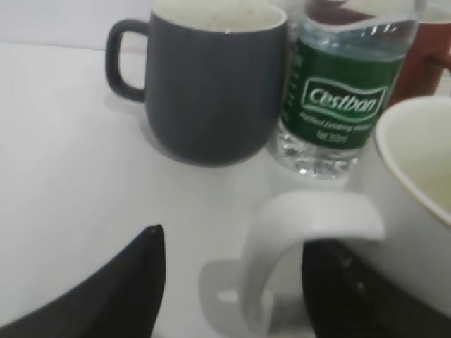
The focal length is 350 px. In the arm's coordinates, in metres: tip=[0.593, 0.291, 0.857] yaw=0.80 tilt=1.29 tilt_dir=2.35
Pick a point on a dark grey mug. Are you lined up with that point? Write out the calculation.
Dark grey mug: at (211, 77)
Spot straight below the gripper: (223, 307)
Offset right in the picture ≈ -0.013 m
Offset up in the picture ≈ 0.093 m
Picture right, in the arm's axes = (cos(yaw), sin(yaw)) = (cos(0.80), sin(0.80)) = (0.697, 0.717)
Picture up, in the arm's axes = (-sin(yaw), cos(yaw)) = (-0.717, 0.697)
Move = offset right × picture right + offset up × picture up = -0.013 × (0.697, 0.717) + 0.093 × (-0.717, 0.697) = (-0.076, 0.055) m
New position = tip + move = (0.593, 0.291) + (-0.076, 0.055) = (0.517, 0.346) m
Length of the move = √((-0.076)² + 0.055²) = 0.094 m
Lined up (within 0.02 m)? 0.094 ≥ 0.02, so no
